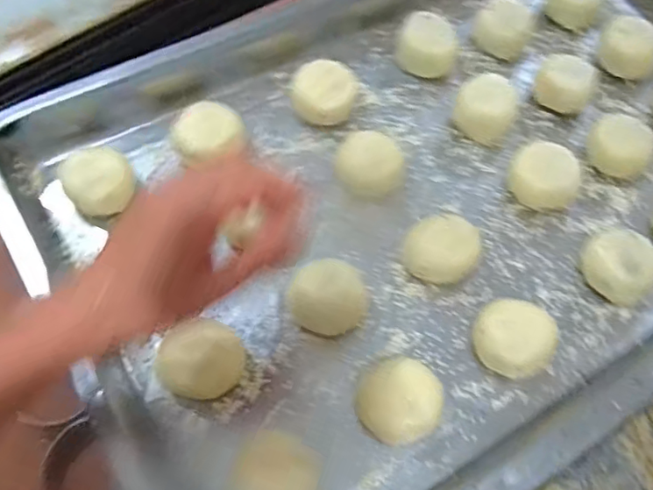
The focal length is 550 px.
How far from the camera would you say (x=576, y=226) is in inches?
16.65

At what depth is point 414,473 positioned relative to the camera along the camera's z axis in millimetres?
323

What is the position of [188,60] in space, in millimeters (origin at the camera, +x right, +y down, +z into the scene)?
(-106, -141, 459)

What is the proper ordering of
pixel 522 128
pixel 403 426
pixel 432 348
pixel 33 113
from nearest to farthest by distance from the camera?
pixel 403 426 < pixel 432 348 < pixel 33 113 < pixel 522 128

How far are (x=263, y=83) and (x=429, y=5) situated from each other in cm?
17.8

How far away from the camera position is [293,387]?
14.06 inches

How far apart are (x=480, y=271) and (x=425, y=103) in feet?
0.552

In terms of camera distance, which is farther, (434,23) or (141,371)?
(434,23)

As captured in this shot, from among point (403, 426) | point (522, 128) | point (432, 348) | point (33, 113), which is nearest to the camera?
point (403, 426)

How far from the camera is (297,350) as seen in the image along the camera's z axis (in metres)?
0.372

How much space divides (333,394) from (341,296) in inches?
2.53

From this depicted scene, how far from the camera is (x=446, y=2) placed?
0.536 m

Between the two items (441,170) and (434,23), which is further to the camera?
(434,23)

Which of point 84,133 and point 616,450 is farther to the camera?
point 84,133

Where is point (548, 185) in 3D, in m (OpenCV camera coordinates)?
(0.174, -0.044, 0.425)

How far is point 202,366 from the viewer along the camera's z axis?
0.331 metres

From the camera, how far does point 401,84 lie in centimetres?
49.9

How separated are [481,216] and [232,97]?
223 mm

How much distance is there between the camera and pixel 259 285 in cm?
38.9

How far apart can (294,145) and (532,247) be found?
0.678 ft

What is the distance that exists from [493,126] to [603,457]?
0.879 feet

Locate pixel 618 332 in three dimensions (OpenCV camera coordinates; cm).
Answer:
(20.7, 6.3, 37.2)

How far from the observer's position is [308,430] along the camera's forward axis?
339 mm
